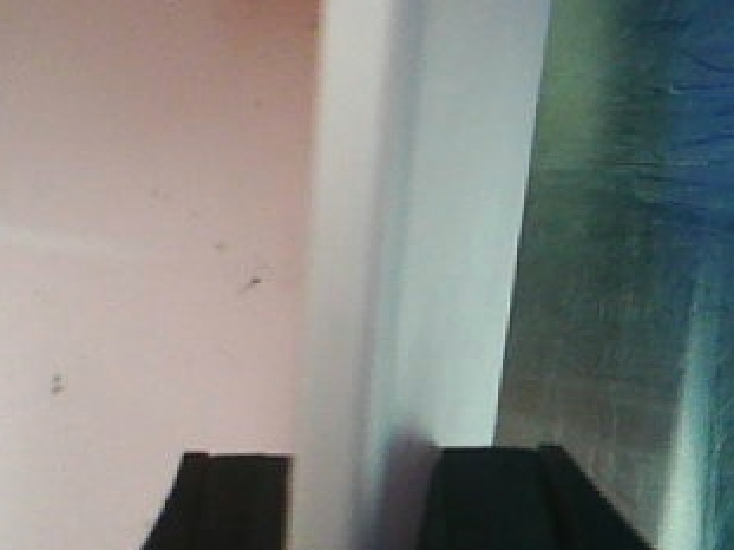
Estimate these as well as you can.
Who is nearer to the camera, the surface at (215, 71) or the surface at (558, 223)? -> The surface at (215, 71) is the nearer one.
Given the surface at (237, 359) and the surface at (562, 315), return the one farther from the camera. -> Looks like the surface at (562, 315).
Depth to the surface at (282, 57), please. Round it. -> Somewhere near 21 cm.
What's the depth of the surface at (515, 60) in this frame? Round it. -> Roughly 17 cm.
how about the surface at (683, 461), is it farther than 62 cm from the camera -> no
